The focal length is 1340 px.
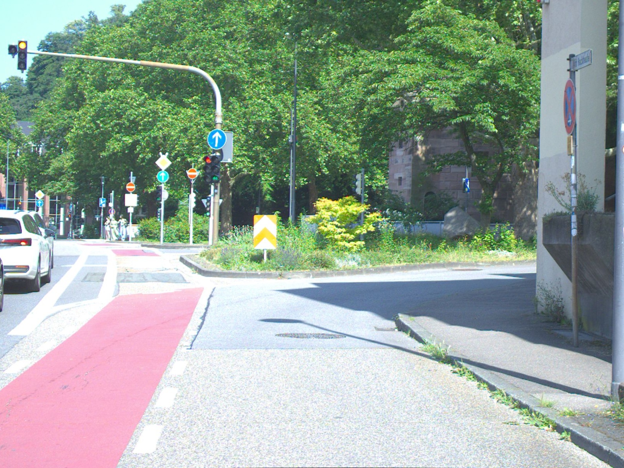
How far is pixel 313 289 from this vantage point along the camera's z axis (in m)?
25.4

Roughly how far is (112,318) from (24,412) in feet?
28.4

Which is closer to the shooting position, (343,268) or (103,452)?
(103,452)

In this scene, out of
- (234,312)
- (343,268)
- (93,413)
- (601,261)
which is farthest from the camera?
(343,268)

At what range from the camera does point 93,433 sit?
8981 millimetres

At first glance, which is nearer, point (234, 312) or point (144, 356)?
point (144, 356)

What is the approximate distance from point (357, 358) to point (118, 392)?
3.42 meters

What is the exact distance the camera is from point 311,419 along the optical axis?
384 inches

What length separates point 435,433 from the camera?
9231mm

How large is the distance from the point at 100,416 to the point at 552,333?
7123 millimetres

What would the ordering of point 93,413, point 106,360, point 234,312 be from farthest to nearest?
point 234,312
point 106,360
point 93,413

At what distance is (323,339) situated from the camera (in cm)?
1599

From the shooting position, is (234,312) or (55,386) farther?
(234,312)

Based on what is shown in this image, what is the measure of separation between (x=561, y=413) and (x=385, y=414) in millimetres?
1322

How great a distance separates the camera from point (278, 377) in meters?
12.1

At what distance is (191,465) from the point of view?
7.89 m

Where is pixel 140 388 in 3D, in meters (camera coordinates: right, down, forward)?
(-1.44, 1.29, 11.31)

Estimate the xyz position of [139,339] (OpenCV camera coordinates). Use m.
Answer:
(-2.00, 1.21, 15.58)

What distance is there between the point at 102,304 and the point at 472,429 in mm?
12621

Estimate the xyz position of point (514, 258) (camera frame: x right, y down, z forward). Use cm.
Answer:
(521, 62, 3438)

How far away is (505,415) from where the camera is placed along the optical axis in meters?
10.2

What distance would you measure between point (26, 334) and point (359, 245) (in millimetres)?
19263

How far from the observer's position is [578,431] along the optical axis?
914 cm
